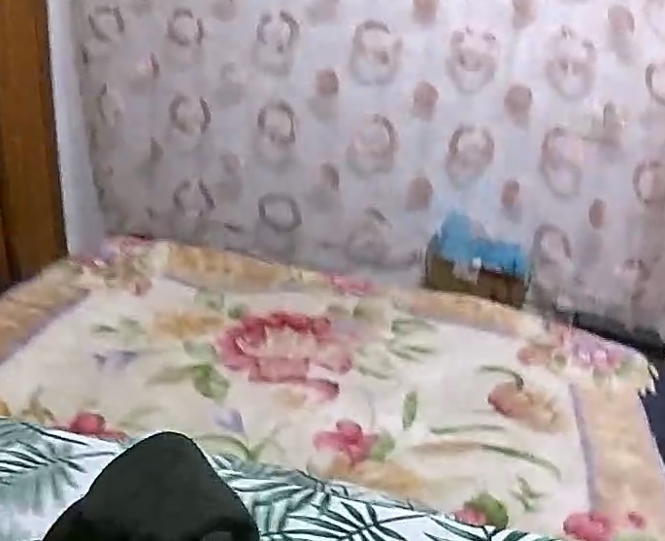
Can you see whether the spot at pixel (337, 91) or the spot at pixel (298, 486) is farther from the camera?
the spot at pixel (337, 91)
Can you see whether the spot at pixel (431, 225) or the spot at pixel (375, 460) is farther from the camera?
the spot at pixel (431, 225)
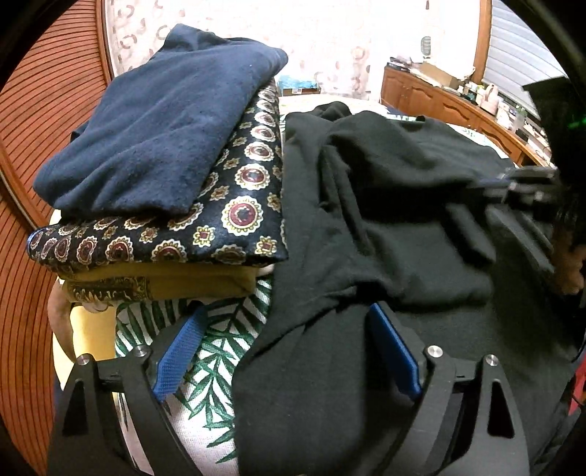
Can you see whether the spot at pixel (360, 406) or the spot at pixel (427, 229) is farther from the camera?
the spot at pixel (427, 229)
